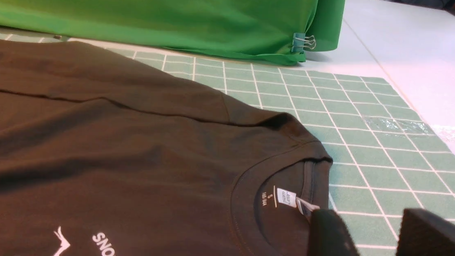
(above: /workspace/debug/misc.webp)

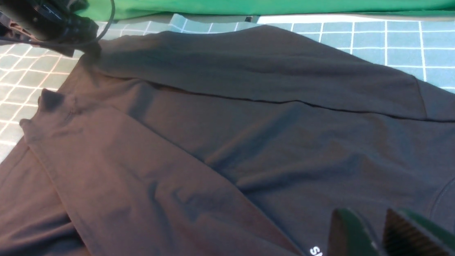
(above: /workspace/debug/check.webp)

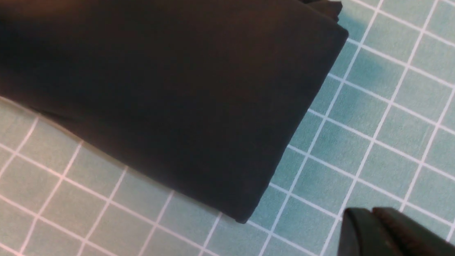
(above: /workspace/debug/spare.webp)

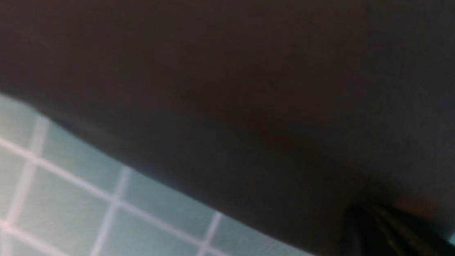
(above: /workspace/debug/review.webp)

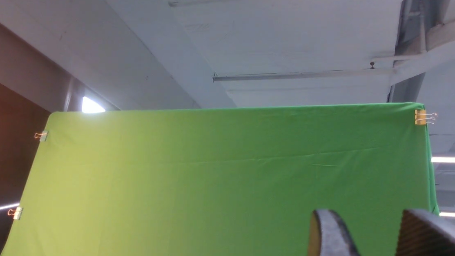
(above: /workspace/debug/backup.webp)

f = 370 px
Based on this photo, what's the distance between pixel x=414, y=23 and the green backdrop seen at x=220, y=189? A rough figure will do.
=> about 2175 mm
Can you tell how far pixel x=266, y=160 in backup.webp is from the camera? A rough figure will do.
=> about 859 mm
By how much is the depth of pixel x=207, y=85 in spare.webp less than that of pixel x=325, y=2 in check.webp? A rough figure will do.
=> 267 mm
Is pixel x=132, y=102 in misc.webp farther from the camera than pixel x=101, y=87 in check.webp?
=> no
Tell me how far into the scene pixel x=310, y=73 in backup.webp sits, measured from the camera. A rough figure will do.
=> about 2977 mm
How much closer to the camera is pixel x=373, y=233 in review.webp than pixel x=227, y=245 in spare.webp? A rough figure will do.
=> 232 mm
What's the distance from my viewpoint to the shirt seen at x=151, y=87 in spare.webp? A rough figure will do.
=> about 323 mm
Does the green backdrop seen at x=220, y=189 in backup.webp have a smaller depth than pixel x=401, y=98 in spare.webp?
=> no
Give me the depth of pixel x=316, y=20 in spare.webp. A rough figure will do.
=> about 322 mm
